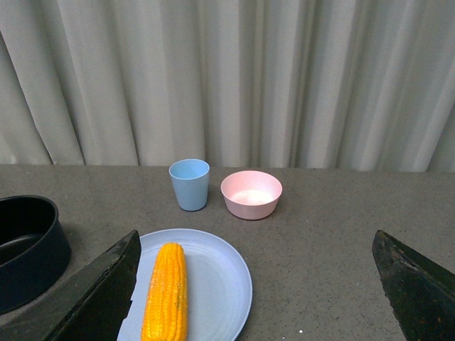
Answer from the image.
what depth is the pale blue cup at
Reply in plain English. -> The camera is separated from the pale blue cup by 20.4 in.
Could you work out how far sideways the hand has to go to line up with the pale blue cup? Reply in plain English. -> Centering the tool tip on the pale blue cup calls for a sideways translation of 3.1 in left.
